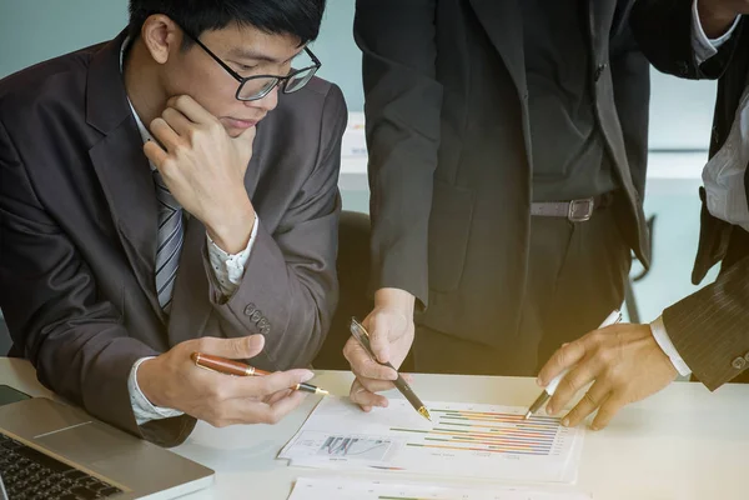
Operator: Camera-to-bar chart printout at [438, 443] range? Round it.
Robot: About 5 feet
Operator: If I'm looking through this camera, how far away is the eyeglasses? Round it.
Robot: About 5 feet
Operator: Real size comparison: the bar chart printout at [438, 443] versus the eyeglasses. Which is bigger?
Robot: The bar chart printout
